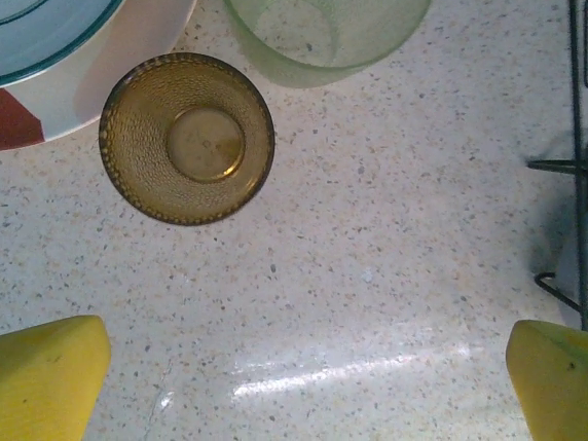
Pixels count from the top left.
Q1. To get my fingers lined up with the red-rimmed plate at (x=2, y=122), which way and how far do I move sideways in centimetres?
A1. 15.9 cm left

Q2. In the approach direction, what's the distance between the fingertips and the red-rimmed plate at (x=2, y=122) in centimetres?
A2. about 13.0 cm

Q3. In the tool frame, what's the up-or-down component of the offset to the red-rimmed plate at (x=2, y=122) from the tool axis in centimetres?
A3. 1.2 cm up

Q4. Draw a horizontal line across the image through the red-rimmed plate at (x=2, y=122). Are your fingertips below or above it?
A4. below

